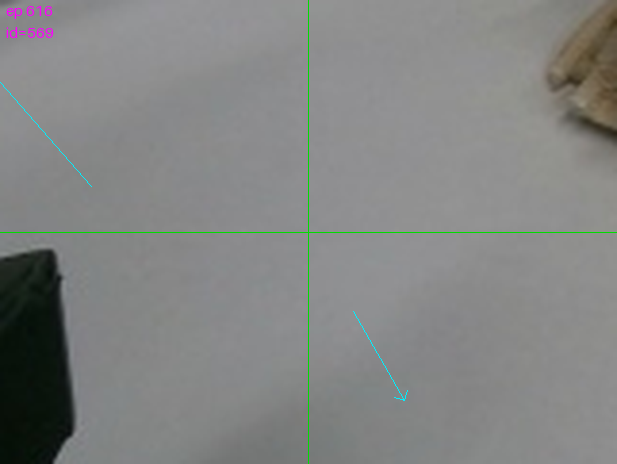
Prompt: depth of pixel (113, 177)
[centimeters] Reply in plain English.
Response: It's about 17.7 cm away.

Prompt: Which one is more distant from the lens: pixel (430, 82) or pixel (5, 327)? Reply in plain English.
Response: Pixel (430, 82) is further.

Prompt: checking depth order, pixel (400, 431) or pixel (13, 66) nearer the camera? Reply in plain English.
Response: Pixel (400, 431) is nearer.

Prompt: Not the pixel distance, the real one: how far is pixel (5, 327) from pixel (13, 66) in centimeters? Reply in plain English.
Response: Roughly 12.7 cm in a straight line.

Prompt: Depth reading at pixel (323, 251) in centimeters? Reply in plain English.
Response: Close to 17.1 cm.

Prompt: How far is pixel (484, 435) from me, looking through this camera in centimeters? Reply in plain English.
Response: Somewhere near 15.1 cm.

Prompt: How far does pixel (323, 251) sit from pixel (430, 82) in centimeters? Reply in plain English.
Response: About 5.8 cm.

